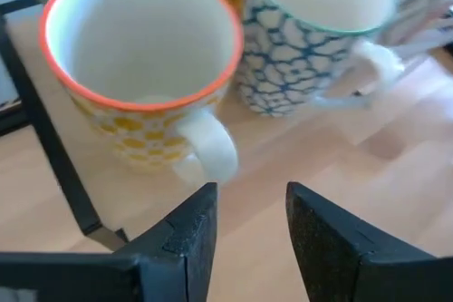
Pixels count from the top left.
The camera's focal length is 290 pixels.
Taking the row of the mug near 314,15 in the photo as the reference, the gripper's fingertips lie below it.
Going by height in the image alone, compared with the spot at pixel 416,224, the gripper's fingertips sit higher.
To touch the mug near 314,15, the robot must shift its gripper 37 millimeters to the right, 65 millimeters up and 67 millimeters forward.
